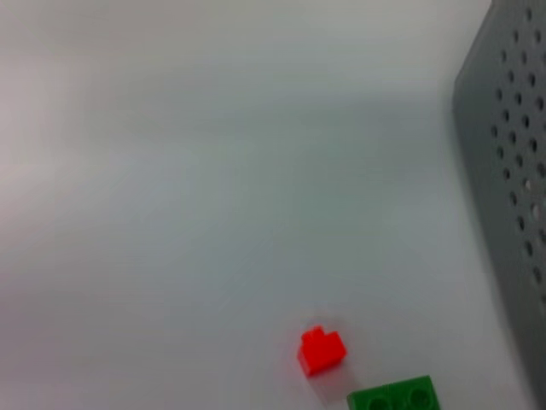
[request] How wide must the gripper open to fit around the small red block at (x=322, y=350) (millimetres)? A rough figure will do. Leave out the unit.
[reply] 18
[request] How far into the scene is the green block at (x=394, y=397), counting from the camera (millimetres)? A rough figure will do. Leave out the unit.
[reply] 193
